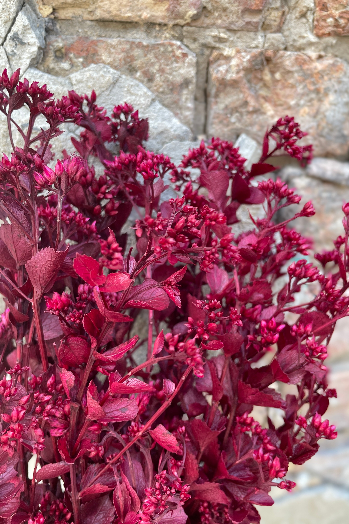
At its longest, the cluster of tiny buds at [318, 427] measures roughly 45 millimeters.
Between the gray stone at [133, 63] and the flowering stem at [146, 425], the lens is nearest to the flowering stem.
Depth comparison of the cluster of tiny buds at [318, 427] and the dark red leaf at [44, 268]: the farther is the cluster of tiny buds.
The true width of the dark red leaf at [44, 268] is 29 millimeters.
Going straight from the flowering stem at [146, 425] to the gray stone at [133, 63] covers 523 millimeters.
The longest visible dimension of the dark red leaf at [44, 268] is 43 millimeters.
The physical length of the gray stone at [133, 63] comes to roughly 226 millimeters.
